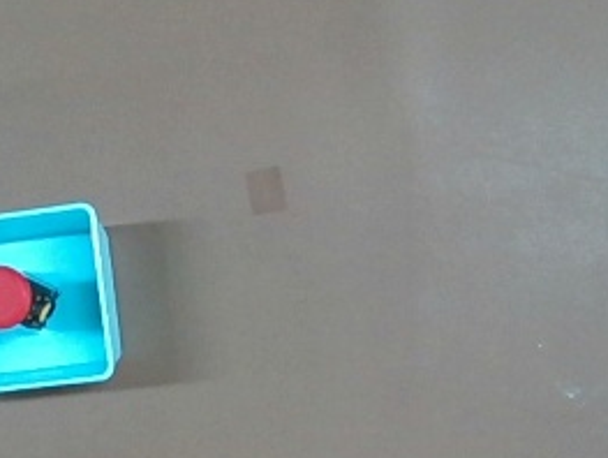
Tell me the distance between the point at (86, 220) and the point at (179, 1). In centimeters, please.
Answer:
16.5 cm
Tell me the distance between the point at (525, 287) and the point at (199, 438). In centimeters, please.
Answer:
24.0 cm
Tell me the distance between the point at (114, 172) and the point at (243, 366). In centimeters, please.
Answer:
15.8 cm
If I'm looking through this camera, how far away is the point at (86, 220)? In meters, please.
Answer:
0.564 m
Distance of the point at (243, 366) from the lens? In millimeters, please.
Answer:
600 mm
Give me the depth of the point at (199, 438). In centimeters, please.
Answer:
59.4 cm
